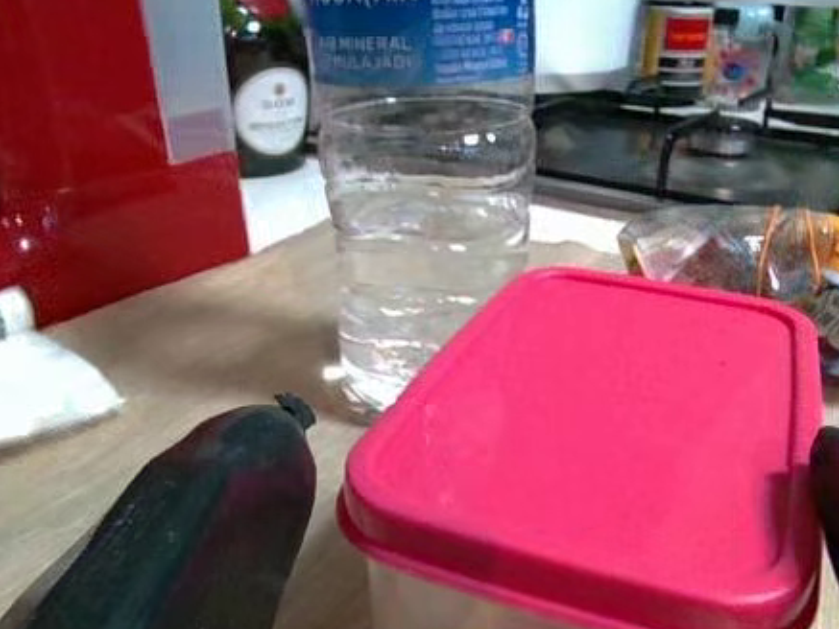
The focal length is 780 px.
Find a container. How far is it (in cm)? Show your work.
Location: (575, 509)
Edges: (363, 552), (818, 552)
Apparent size = 818 − 363 = 455 px
Physical size ≈ 5.9 cm
Depth = focal length × physical size / apparent size = 780 × 5.9 / 455 = 10.1 cm
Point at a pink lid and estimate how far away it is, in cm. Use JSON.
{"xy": [592, 465], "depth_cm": 11.3}
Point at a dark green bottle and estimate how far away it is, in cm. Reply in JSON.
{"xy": [263, 33], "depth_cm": 47.2}
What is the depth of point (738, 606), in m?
0.089
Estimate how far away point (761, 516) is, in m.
0.101
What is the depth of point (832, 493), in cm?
9.4
